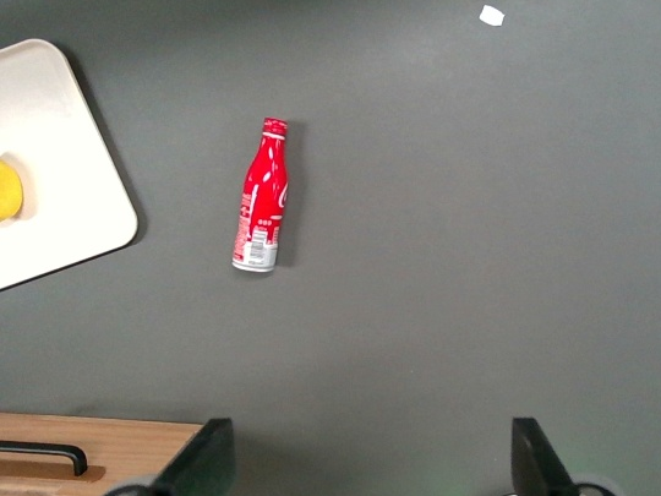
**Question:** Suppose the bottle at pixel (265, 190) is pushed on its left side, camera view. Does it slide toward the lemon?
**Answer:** No.

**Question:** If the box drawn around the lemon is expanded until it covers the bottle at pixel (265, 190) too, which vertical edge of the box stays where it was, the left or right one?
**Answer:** Left.

